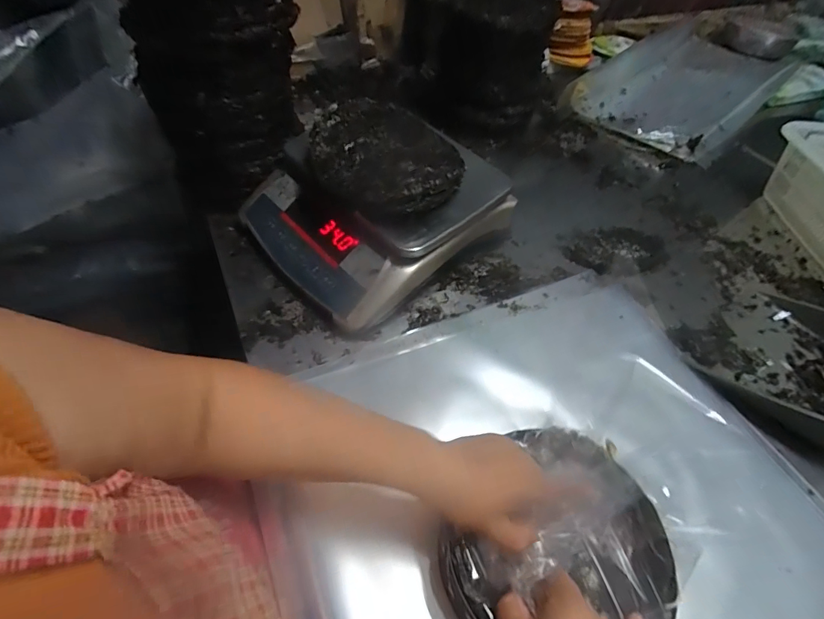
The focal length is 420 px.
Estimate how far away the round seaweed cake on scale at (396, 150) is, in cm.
57.5
